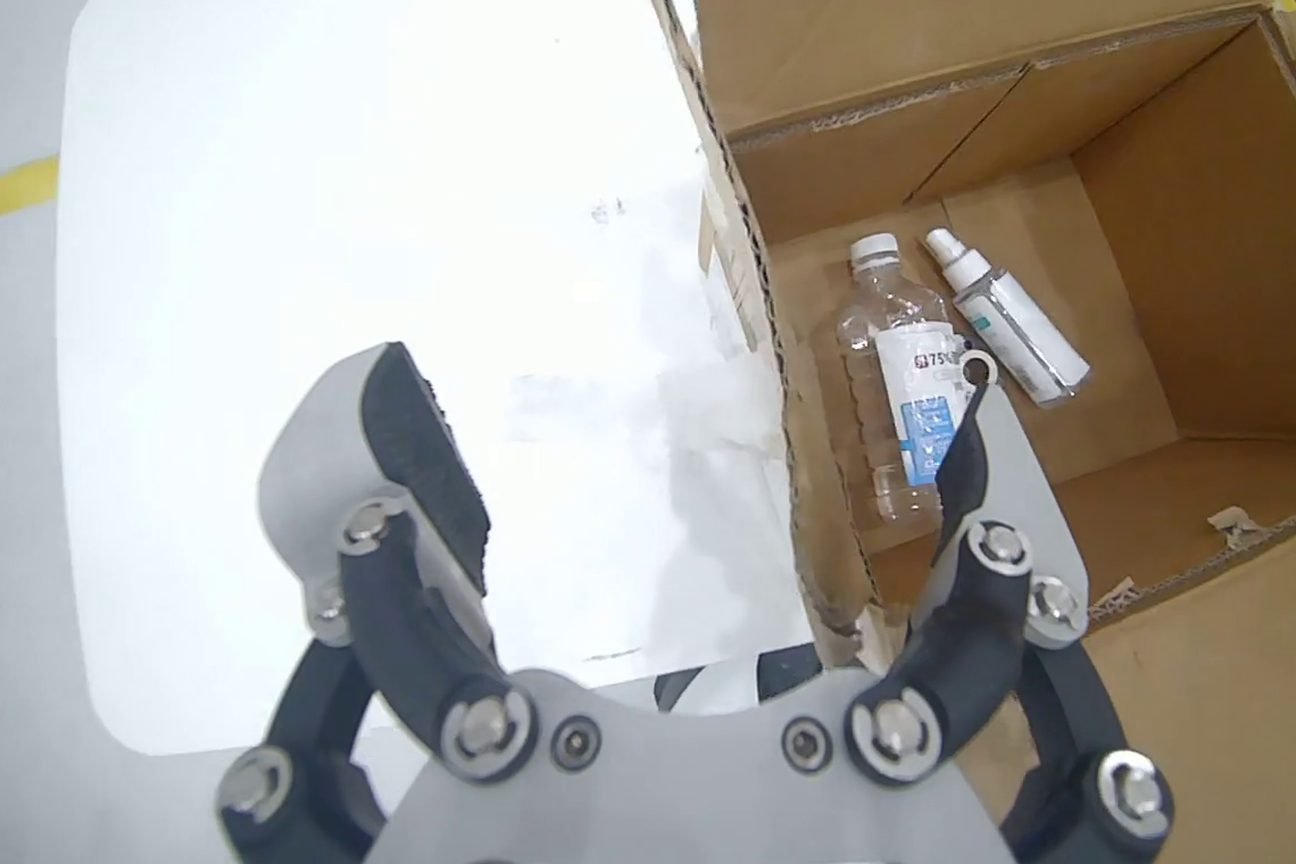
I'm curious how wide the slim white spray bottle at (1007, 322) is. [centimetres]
4.0cm

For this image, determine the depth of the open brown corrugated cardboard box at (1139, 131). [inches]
13.4in

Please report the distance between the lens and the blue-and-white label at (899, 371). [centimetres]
31.7cm

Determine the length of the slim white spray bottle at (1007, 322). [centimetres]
13.9cm

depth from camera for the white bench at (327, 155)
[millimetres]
385mm

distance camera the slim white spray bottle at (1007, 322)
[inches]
13.7in

